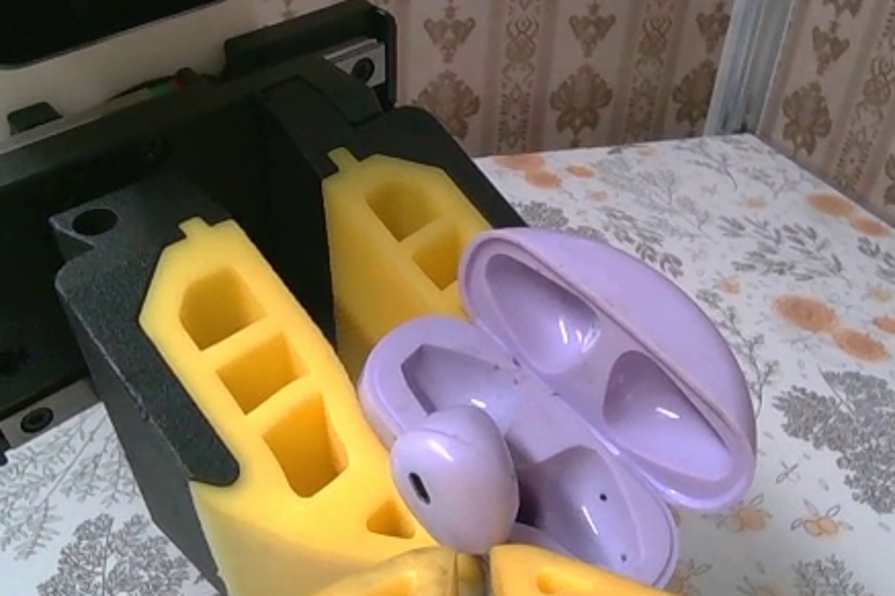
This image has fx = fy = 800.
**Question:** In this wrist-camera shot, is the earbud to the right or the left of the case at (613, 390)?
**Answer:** Left.

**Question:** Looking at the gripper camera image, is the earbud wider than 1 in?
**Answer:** No.

